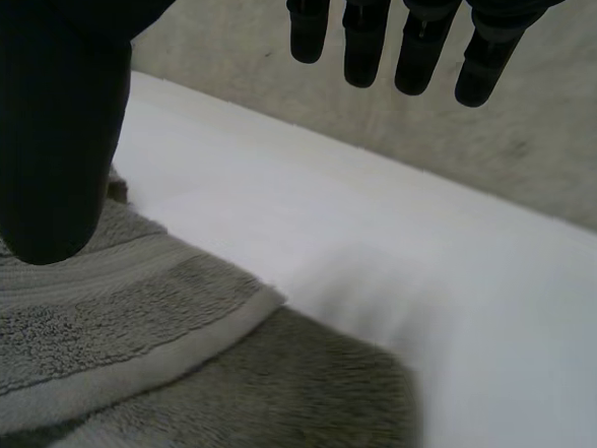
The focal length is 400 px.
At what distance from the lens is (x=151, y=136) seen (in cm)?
48.3

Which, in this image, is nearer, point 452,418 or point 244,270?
point 452,418

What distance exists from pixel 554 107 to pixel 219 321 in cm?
49.7

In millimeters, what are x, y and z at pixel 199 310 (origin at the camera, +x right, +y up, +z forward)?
(-57, -50, 230)

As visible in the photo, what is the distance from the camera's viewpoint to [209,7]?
715 millimetres

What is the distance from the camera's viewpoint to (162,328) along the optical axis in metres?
0.213

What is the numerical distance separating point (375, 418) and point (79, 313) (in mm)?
162

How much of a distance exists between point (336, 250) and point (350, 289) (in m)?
0.051

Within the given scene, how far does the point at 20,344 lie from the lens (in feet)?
0.612

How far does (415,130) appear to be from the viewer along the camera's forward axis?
59.6cm

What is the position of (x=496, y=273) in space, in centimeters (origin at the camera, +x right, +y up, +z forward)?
(17.4, -4.4, 35.3)

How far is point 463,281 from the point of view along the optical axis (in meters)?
0.327

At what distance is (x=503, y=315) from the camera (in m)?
0.296

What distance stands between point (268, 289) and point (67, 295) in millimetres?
118

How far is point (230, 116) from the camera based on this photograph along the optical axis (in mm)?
660

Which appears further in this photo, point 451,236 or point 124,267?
point 451,236

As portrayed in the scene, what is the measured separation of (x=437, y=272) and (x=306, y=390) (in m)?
0.176

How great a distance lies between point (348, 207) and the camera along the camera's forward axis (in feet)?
1.355

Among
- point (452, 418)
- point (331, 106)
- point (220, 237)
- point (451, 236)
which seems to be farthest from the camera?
point (331, 106)

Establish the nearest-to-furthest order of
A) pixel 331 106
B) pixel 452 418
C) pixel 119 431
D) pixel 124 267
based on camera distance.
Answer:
pixel 119 431 → pixel 452 418 → pixel 124 267 → pixel 331 106

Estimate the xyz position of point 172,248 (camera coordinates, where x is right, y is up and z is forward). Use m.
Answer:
(-0.088, -0.017, 0.278)

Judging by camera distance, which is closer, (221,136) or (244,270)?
(244,270)

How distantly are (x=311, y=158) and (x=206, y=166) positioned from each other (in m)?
0.157
